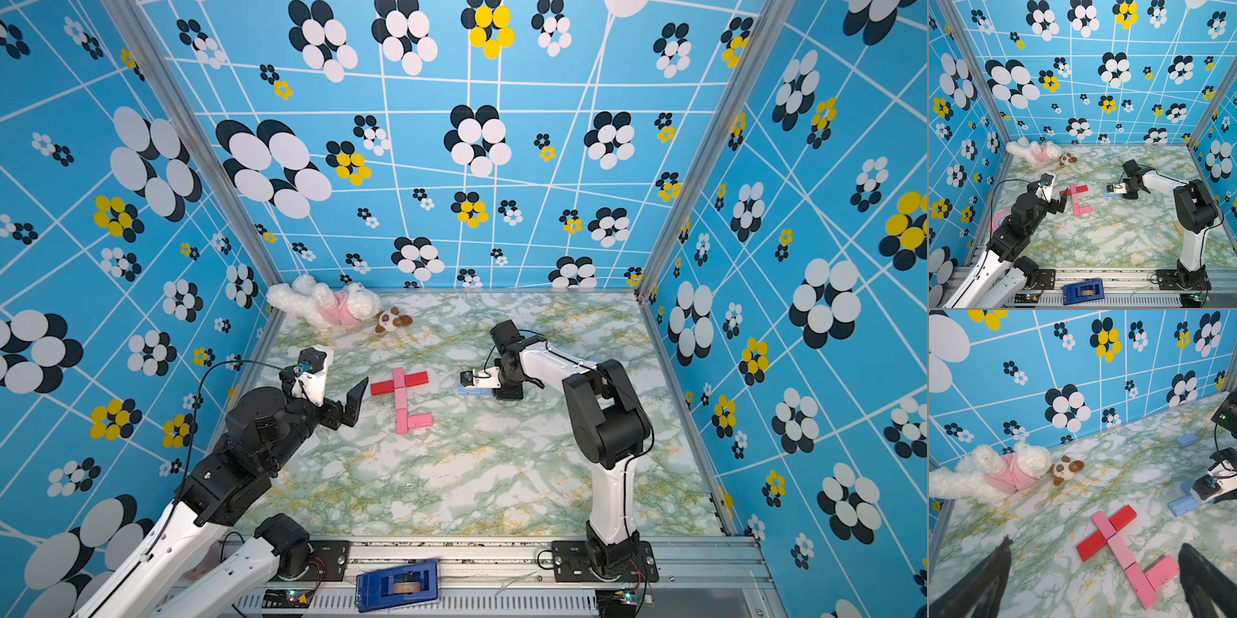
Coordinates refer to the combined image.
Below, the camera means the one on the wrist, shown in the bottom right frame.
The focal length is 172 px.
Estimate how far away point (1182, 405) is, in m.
0.745
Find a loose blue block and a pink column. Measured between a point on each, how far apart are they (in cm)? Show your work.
Loose blue block: at (1186, 440), depth ~ 55.7 cm
Pink column: at (1120, 551), depth ~ 35.0 cm
Gap in the image plane ~ 33.5 cm
Depth gap = 55.7 - 35.0 = 20.7 cm
Straight-line distance = sqrt(gap in the image plane**2 + depth gap**2) = sqrt(33.5**2 + 20.7**2) = 39.4 cm
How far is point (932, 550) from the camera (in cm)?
42.6
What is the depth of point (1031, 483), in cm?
47.4
